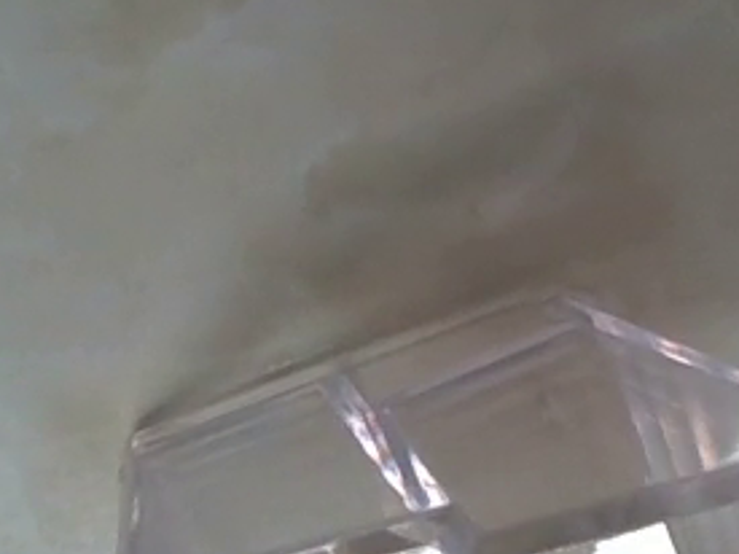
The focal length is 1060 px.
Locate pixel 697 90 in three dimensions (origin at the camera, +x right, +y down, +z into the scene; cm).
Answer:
(3.8, -2.2, 11.9)

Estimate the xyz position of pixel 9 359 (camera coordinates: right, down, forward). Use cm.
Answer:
(-4.4, 1.0, 14.0)

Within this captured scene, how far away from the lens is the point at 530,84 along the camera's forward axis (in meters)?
0.122

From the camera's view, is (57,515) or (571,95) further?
(57,515)

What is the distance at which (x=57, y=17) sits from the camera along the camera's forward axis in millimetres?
128

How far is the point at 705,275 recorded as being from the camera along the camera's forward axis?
125 mm

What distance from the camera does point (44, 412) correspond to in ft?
0.463

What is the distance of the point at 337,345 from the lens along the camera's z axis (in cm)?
13.3

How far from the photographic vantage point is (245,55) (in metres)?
0.126

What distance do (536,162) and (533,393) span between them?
0.095ft

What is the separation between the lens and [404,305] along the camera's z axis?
131 millimetres

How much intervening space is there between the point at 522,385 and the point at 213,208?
0.043 m

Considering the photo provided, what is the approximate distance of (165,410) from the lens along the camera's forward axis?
139 millimetres

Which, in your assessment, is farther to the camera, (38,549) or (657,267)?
(38,549)

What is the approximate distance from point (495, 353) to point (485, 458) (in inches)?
0.56

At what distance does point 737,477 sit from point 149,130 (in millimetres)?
84
